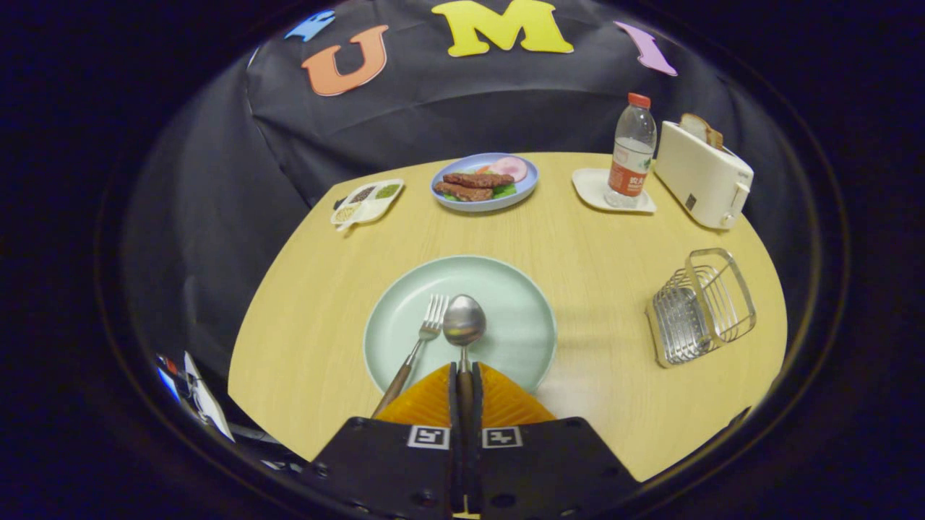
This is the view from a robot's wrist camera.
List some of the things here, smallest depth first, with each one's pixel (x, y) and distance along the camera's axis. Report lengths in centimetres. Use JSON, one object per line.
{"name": "plastic water bottle", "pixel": [636, 129], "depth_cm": 19.2}
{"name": "light green plate", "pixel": [519, 341], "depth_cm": 22.5}
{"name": "metal fork", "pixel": [431, 326], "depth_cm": 25.7}
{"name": "white square plate", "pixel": [590, 184], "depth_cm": 37.7}
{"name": "grilled sausage", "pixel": [462, 193], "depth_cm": 38.2}
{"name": "grilled sausage", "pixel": [487, 180], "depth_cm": 38.5}
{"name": "blue oval plate", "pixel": [525, 188], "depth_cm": 40.0}

